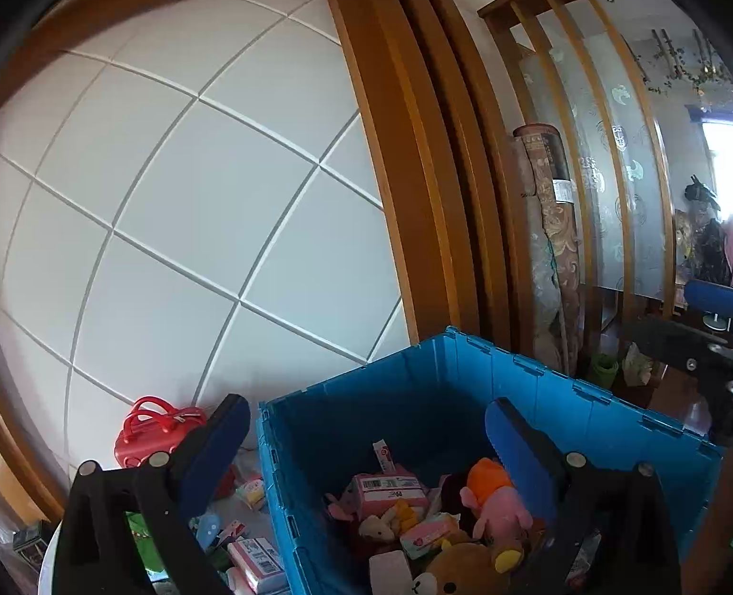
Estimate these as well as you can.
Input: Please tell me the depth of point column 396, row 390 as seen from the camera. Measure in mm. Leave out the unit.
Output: 550
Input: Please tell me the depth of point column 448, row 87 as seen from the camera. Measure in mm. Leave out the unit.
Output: 691
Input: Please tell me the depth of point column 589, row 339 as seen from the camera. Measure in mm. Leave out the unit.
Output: 1123
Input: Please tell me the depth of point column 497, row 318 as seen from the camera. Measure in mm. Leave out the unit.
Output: 886
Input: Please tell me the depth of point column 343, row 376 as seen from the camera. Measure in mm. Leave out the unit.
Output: 509
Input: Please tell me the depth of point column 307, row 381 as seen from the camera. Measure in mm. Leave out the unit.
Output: 816
